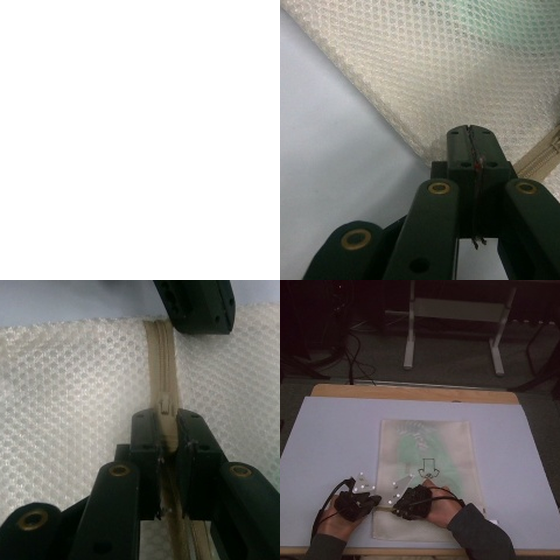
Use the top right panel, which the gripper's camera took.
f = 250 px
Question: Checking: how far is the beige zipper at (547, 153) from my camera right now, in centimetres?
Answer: Approximately 11.5 centimetres

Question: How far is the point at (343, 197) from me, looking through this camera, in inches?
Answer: Approximately 4.4 inches

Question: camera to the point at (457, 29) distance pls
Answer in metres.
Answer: Approximately 0.133 metres

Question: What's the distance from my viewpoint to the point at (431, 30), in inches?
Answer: Approximately 5.2 inches

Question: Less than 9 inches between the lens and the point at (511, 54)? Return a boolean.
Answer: True

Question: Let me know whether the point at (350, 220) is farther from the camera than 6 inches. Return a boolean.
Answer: False

